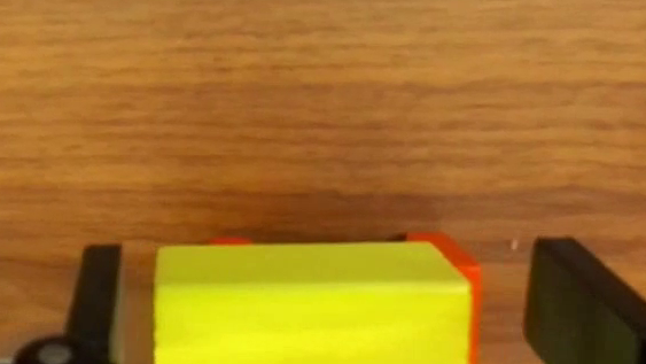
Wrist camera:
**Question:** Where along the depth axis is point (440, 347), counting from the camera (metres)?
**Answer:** approx. 0.164 m

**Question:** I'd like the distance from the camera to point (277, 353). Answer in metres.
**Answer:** approx. 0.162 m

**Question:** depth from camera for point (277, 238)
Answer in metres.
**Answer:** approx. 0.219 m

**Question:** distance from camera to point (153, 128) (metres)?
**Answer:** approx. 0.210 m

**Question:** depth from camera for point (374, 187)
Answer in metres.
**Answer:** approx. 0.220 m

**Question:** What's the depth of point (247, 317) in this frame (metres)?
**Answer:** approx. 0.160 m

